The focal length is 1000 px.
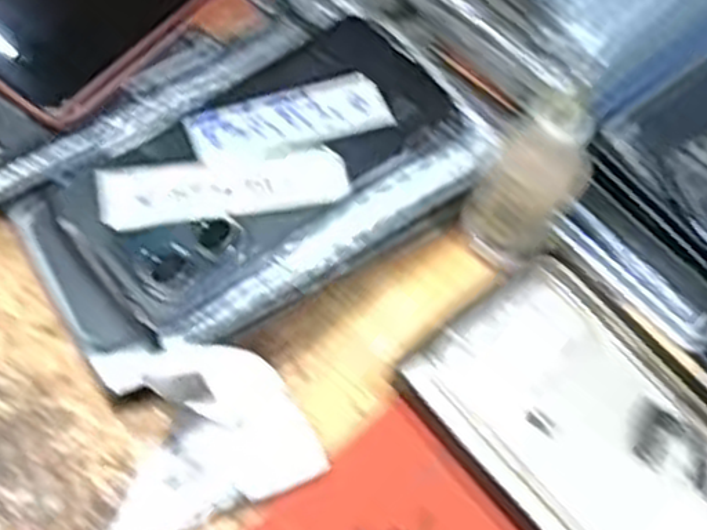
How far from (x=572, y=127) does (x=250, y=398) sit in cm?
15.7

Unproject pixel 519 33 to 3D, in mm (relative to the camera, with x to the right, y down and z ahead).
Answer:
(68, -95, 406)

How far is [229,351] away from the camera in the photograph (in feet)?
1.25

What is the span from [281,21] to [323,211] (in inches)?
4.13

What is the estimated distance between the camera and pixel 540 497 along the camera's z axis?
0.40 metres

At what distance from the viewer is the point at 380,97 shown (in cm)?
42.7

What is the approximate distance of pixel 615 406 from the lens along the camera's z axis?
16.42 inches

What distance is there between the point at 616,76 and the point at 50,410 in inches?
10.92

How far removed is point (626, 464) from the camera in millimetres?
405

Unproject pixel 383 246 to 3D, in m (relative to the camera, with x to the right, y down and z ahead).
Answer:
(0.012, -0.009, 0.427)

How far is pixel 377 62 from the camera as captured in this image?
1.442 ft

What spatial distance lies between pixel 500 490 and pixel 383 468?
0.05 m

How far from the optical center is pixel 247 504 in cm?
37.7

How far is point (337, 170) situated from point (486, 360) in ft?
0.32

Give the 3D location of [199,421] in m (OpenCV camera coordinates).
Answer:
(-0.058, 0.058, 0.384)

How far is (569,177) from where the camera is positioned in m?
0.41

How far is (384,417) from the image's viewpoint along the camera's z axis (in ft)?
1.32

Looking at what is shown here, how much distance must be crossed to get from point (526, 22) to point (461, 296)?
0.379 feet
